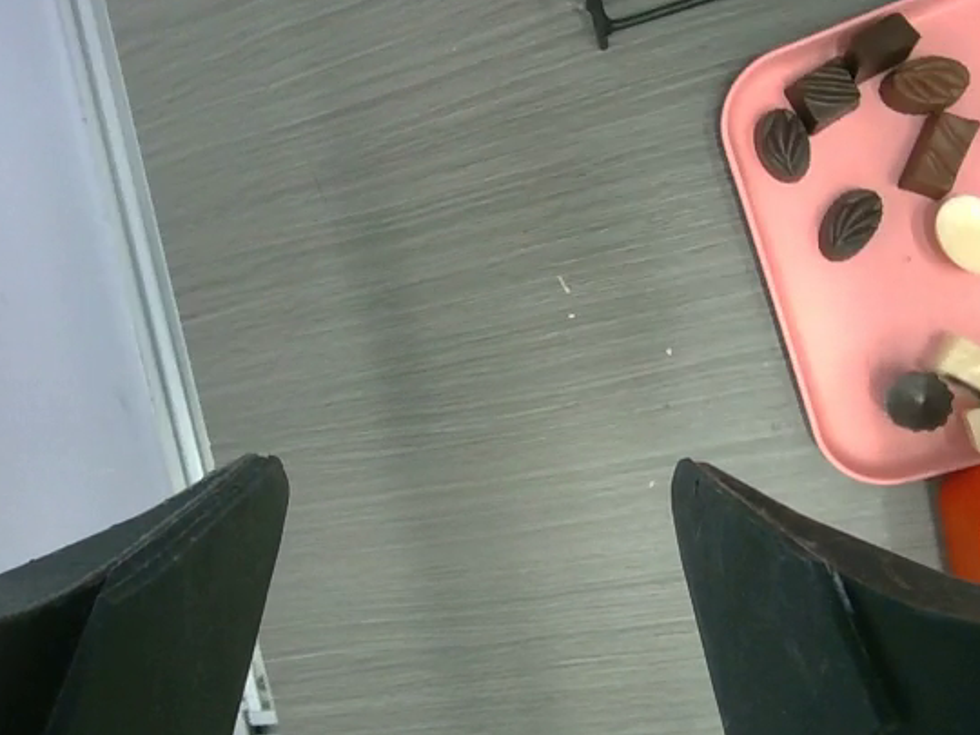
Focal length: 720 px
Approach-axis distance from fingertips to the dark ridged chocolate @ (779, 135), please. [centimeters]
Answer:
~22.5 centimeters
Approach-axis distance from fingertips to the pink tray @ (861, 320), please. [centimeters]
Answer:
~16.7 centimeters
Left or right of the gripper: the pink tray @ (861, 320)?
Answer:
Right
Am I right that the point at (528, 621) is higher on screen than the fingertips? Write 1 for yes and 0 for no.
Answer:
0
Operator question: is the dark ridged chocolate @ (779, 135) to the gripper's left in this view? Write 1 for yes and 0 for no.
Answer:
0
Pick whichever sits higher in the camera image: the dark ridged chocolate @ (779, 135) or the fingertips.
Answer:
The dark ridged chocolate @ (779, 135)
